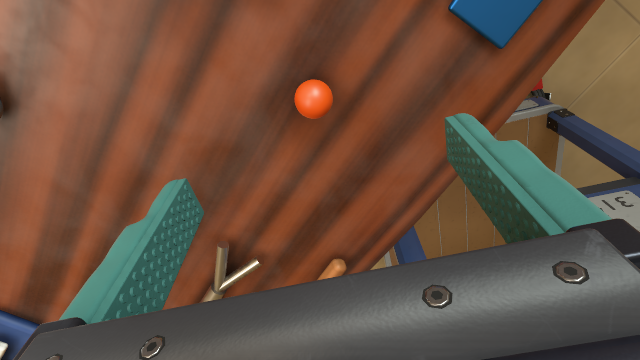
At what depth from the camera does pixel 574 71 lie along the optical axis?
1044mm

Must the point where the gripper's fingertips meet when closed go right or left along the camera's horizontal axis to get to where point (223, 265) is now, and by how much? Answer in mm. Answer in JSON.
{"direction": "left", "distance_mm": 85}

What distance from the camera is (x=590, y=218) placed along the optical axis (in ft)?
0.259

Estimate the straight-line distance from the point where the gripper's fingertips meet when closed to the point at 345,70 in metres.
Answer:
0.113

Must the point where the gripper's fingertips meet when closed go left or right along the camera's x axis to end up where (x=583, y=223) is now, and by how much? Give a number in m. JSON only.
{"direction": "right", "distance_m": 0.060}

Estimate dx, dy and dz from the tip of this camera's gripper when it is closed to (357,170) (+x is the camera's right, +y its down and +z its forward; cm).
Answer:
(3.2, -0.3, 12.8)

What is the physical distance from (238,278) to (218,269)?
0.79 inches

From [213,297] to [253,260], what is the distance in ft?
0.188

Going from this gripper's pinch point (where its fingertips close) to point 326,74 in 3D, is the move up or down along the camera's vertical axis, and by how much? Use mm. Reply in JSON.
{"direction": "up", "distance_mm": 67}

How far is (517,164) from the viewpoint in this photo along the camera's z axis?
0.102m

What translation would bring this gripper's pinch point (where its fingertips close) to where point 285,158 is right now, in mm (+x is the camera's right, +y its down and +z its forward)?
(-25, -12, 121)

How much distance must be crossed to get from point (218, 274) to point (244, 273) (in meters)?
0.024

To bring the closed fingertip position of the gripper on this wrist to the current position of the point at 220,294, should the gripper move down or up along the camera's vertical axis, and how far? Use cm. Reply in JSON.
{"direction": "down", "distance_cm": 11.2}

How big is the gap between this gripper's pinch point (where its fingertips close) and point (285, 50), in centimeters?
11.5

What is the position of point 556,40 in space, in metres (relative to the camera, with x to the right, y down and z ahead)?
(0.163, -0.096, 0.243)

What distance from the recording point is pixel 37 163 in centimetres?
27.1

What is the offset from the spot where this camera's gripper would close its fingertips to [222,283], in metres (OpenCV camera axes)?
(-0.089, 0.101, 0.174)

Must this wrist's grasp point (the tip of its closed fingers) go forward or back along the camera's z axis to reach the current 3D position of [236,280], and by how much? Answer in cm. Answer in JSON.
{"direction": "forward", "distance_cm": 17.1}

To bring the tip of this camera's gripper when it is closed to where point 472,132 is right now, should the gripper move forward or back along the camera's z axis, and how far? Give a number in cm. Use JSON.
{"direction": "back", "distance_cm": 2.8}

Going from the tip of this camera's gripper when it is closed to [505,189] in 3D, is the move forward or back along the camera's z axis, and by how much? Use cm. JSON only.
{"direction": "back", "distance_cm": 5.5}
